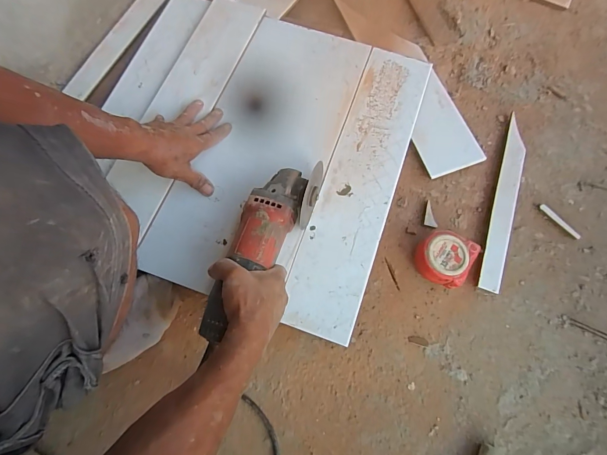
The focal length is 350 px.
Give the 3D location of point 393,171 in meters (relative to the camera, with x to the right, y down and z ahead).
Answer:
(0.140, -0.087, 0.538)

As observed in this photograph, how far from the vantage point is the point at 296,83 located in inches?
23.59

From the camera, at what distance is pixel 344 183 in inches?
21.11

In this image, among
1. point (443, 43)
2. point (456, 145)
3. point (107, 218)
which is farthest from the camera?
point (443, 43)

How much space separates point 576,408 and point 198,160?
0.640 meters

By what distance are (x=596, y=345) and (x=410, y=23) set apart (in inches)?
24.34

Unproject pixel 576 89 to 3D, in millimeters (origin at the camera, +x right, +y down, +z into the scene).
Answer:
(490, -248, 623)

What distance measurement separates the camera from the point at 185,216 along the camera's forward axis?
1.703 feet

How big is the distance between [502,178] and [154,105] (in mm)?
579

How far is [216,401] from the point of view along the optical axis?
1.002 feet

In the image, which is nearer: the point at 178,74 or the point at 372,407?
the point at 372,407

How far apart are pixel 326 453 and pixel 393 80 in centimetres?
58.1

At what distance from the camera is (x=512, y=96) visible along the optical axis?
2.035 ft

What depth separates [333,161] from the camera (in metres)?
0.544

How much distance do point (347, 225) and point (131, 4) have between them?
24.94 inches

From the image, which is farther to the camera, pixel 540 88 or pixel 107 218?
pixel 540 88

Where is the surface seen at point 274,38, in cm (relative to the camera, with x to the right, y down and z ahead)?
(-5.3, -34.2, 62.8)

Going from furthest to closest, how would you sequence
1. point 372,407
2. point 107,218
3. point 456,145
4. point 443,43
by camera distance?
point 443,43, point 456,145, point 372,407, point 107,218

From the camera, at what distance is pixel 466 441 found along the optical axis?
455 millimetres

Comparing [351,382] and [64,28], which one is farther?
[64,28]

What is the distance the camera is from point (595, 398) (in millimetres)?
469

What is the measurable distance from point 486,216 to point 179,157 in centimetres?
46.7

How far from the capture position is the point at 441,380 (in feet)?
1.563
